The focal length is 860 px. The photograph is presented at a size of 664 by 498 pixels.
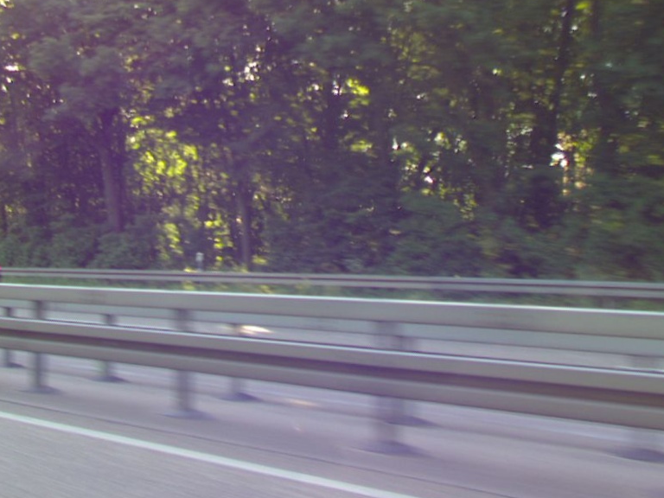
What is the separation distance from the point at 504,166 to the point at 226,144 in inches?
364

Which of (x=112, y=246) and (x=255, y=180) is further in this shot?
(x=112, y=246)

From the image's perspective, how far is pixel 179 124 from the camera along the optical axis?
28622 mm

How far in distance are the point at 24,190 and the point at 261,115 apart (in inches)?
551

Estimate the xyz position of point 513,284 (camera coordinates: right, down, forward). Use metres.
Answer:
(4.91, 0.98, 25.42)

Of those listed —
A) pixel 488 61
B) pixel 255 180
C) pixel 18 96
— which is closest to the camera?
pixel 488 61

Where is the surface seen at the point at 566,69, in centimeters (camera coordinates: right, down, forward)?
(915, -697, 3650)

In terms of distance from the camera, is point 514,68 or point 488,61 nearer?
point 488,61

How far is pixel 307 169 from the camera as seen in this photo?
28.3 metres

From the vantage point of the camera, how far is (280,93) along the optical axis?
26.5 m

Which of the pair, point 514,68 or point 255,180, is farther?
point 255,180

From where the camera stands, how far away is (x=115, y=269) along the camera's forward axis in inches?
1251

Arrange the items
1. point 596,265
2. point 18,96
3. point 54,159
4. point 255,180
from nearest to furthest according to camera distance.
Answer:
point 596,265
point 255,180
point 18,96
point 54,159

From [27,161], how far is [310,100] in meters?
12.2

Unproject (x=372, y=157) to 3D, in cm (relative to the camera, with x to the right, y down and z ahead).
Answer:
(131, -311, 3080)

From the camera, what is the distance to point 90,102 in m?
26.5

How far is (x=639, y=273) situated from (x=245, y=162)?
39.7ft

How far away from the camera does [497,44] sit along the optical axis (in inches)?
825

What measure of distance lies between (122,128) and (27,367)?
2202cm

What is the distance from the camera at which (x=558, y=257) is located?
79.4ft

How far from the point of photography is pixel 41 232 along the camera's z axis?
3663 cm

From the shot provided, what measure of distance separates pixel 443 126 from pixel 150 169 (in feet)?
38.7

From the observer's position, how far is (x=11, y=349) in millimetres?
8277
